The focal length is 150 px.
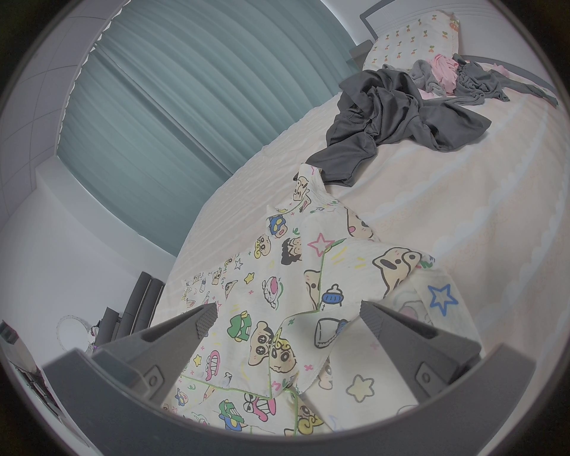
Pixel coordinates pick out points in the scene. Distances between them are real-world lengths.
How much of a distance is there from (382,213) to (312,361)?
169mm

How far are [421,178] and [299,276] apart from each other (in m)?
0.197

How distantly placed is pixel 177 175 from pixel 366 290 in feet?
5.815

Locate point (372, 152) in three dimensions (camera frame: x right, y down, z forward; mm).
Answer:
(152, -131, 226)

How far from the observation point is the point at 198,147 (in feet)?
3.879

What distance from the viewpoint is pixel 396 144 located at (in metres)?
0.206

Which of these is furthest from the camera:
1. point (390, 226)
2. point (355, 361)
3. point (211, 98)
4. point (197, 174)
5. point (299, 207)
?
point (197, 174)

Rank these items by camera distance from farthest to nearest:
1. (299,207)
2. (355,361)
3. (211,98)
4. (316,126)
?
(211,98) > (316,126) > (299,207) > (355,361)

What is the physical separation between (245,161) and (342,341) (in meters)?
1.463

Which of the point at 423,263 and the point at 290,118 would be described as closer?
the point at 423,263

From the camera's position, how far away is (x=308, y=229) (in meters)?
0.165

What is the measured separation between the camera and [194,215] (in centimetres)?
165.8

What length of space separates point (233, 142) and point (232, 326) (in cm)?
139.3

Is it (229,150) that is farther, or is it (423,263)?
(229,150)

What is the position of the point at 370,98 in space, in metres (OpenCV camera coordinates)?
(0.150, -0.230, 0.196)

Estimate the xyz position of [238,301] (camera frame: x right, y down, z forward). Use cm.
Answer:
(-7.5, 11.7, 22.8)

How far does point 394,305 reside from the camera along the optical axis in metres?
0.098

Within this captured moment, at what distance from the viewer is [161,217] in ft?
5.306

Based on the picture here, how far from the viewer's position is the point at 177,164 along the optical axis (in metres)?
1.242

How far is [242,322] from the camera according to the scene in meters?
0.196

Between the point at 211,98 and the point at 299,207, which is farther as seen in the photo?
the point at 211,98

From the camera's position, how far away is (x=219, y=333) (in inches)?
8.12

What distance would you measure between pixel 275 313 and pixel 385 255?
135 mm
